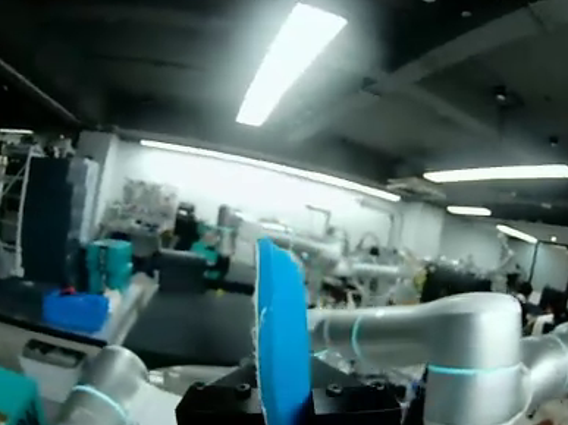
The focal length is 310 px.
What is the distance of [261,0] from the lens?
91.13 inches

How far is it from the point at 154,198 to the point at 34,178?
17.460ft

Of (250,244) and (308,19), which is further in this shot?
(308,19)

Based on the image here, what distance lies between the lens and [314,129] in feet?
16.74

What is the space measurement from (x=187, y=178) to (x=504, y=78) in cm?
607.9

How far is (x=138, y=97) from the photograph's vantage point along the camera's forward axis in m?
5.50

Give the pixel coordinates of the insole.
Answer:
(284,384)

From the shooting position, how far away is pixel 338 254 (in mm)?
1359

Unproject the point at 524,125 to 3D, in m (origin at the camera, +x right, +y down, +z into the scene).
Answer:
(3.396, -1.384, 3.336)

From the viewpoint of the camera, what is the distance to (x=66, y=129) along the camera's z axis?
17.441ft

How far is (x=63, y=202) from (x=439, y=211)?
7256mm

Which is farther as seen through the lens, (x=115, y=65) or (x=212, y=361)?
(x=115, y=65)

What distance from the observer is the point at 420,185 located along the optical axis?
6.27 meters

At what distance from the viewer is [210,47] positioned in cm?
351.8

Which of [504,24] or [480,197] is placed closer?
[504,24]

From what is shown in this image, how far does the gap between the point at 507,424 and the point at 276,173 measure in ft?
21.83

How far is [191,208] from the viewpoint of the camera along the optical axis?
651.0 cm

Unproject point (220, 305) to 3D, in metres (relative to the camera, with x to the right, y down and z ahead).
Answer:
(-0.424, 0.614, 1.972)
